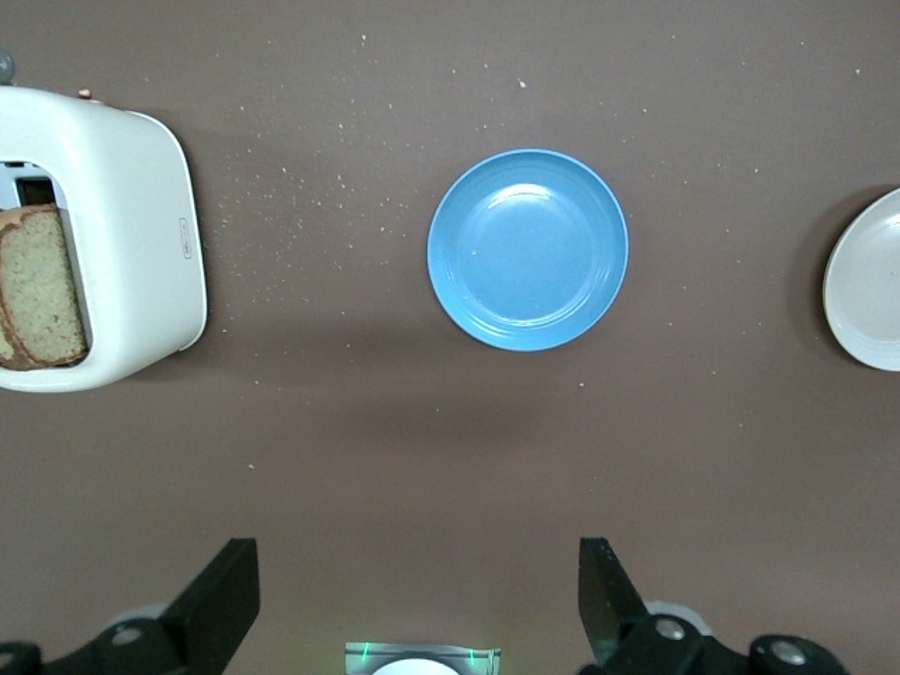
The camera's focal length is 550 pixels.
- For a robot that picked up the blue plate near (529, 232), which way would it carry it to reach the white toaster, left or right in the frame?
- Left
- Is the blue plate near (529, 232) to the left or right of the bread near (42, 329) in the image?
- Right
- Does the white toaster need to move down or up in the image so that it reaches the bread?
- Down
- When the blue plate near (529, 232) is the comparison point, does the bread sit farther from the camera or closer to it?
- Closer
